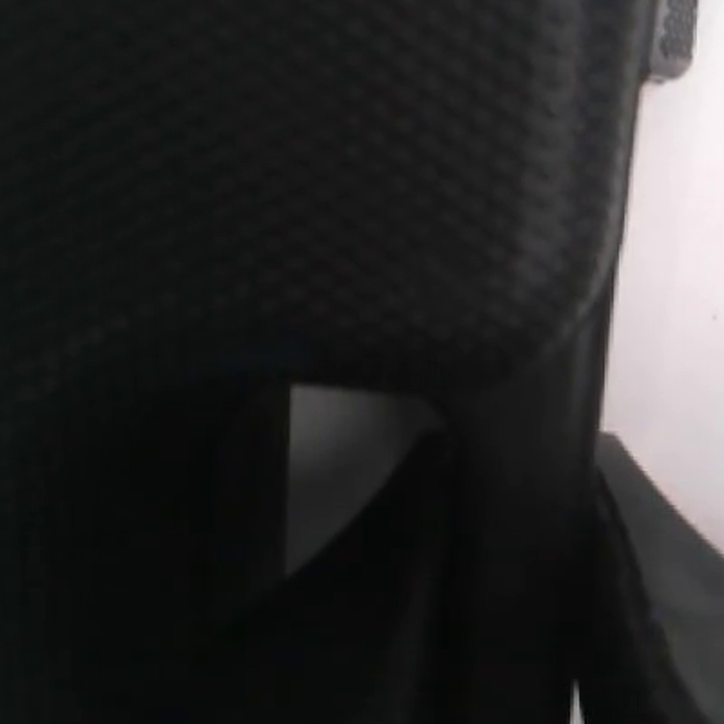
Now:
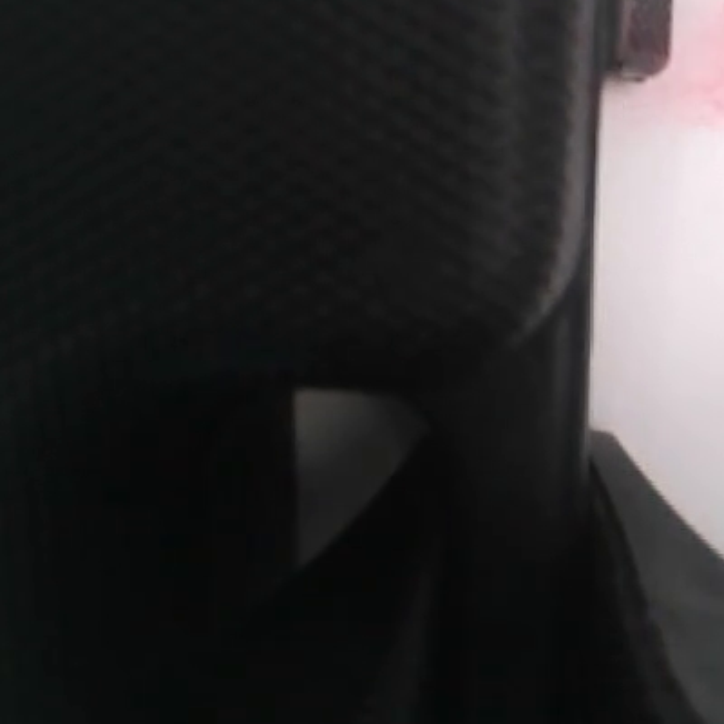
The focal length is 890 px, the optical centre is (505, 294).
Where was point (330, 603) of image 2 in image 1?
on the gripper
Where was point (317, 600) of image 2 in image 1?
on the gripper
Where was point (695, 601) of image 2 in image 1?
on the gripper
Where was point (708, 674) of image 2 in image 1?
on the gripper
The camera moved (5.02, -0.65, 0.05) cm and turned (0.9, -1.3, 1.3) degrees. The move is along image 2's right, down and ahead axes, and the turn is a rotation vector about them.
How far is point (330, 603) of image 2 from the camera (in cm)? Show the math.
In image 1: it moves with the camera, so can't triangulate
Estimated depth ≈ 7.5 cm
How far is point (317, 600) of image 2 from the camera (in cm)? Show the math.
In image 1: it moves with the camera, so can't triangulate
Estimated depth ≈ 7.5 cm
